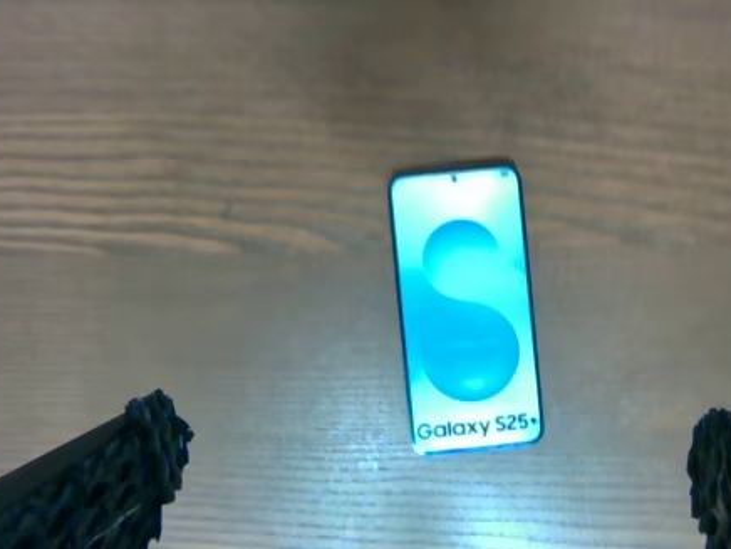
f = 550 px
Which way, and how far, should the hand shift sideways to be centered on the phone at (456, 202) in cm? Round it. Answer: right 1 cm
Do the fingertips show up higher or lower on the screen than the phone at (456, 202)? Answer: lower
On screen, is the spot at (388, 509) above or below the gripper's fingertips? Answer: below
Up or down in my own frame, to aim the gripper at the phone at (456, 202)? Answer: down
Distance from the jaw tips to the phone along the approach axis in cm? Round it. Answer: around 21 cm
